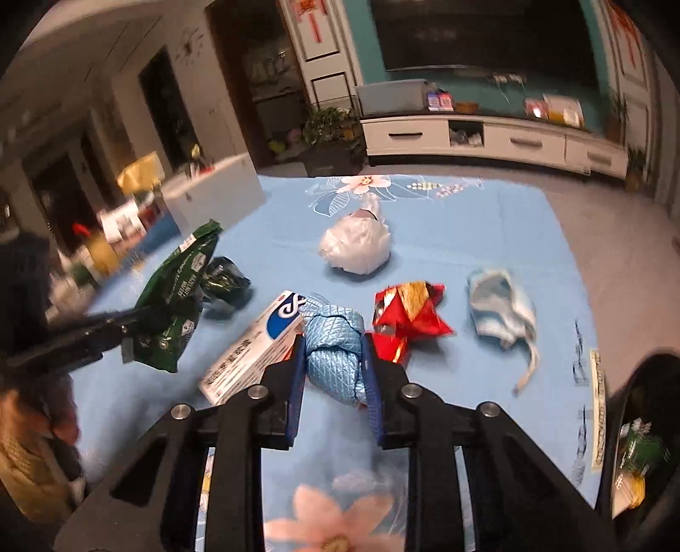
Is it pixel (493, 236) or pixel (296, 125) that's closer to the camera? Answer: pixel (493, 236)
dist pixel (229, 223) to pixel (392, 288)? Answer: roughly 15.3 in
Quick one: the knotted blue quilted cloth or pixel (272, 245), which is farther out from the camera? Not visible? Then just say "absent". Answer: pixel (272, 245)
